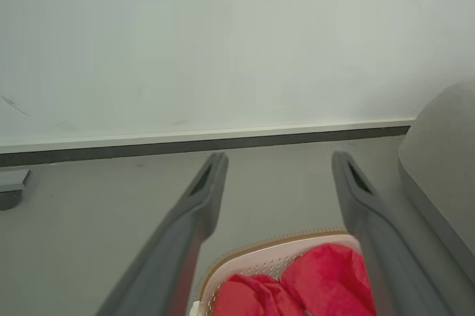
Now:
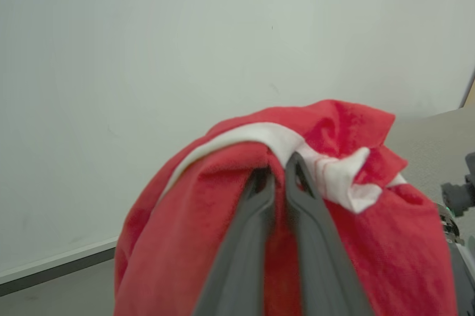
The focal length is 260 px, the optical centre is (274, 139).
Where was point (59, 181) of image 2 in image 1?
[170, 56]
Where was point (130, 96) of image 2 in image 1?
out of view
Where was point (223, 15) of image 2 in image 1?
out of view
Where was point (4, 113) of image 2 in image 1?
out of view
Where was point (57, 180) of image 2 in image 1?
[169, 54]
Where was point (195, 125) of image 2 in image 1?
[311, 18]
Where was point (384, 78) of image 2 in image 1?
out of view
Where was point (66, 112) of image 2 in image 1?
out of view
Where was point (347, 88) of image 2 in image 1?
out of view
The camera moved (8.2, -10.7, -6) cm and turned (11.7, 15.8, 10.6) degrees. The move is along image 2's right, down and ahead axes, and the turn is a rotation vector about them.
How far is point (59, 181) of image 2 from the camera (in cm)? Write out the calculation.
Match in image 1: (170, 56)
Lens distortion: too large to triangulate
Depth by eye ≈ 54.7 cm
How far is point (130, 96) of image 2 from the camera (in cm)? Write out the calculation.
Match in image 1: out of view, so can't triangulate
Depth by eye ≈ 56.0 cm
